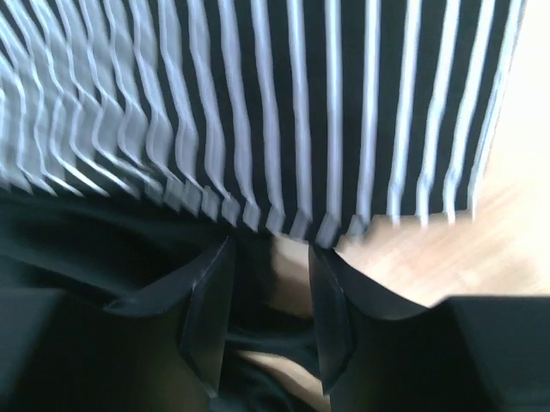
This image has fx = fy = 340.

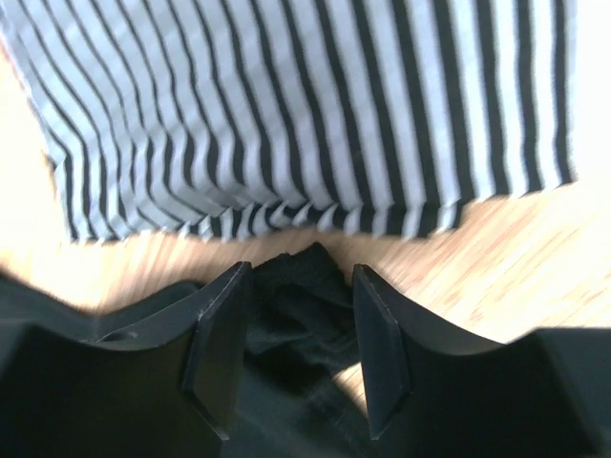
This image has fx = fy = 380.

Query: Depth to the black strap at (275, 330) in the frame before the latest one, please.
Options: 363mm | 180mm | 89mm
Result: 180mm
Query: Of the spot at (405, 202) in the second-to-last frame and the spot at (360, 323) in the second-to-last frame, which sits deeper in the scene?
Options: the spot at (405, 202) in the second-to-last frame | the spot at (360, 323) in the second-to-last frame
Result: the spot at (405, 202) in the second-to-last frame
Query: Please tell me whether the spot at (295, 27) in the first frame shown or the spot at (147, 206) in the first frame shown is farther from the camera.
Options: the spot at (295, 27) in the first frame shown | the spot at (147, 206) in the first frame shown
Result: the spot at (147, 206) in the first frame shown
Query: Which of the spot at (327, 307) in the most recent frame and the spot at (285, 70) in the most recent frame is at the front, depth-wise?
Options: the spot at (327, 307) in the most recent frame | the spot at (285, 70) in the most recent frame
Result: the spot at (285, 70) in the most recent frame
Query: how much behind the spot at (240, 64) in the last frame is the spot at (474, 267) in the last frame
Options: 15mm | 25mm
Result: 25mm
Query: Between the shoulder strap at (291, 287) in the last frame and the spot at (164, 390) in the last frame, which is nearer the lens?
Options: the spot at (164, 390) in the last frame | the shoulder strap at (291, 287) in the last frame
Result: the spot at (164, 390) in the last frame
